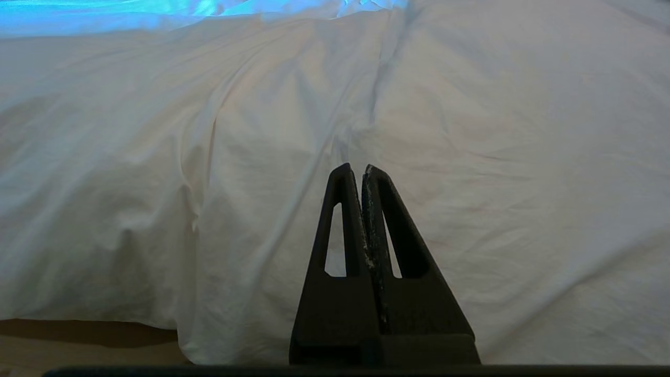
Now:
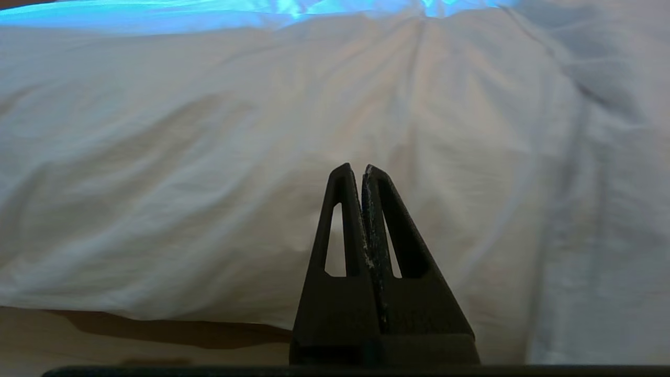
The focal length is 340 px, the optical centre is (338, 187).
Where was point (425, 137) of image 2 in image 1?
[223, 138]
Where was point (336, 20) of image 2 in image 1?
[229, 21]
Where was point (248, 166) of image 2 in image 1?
[57, 167]
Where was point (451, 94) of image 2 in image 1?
[265, 96]
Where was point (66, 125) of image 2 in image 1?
out of view
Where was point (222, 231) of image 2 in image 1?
[31, 230]
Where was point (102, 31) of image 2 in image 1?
out of view
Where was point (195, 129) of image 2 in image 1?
[23, 131]
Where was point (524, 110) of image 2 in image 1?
[321, 110]
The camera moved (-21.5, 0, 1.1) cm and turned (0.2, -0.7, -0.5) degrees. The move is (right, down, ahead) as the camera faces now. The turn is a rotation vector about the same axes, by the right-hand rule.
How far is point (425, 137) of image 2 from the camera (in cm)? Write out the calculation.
Match in image 1: (223, 138)
Lens distortion: small
Corrected for the turn = (223, 138) rotated by (-0.2, 0.7, 0.5) degrees = (228, 138)
Parallax in x = 228 − 425 = -197 px
Pixels from centre = 228 − 338 = -110 px
Depth = (focal length × move right − pixels from centre × move ahead) ÷ parallax = (340 × (-21.5) − (-110) × 1.1) ÷ (-197) = (-7310 − (-121)) ÷ (-197) = -7189 ÷ (-197) = 36.5 cm
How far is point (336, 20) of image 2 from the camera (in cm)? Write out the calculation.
Match in image 1: (229, 21)
Lens distortion: small
Corrected for the turn = (229, 21) rotated by (-0.2, 0.7, 0.5) degrees = (235, 22)
Parallax in x = 235 − 336 = -101 px
Pixels from centre = 235 − 338 = -103 px
Depth = (focal length × move right − pixels from centre × move ahead) ÷ parallax = (340 × (-21.5) − (-103) × 1.1) ÷ (-101) = (-7310 − (-113.3)) ÷ (-101) = -7196.7 ÷ (-101) = 71.3 cm
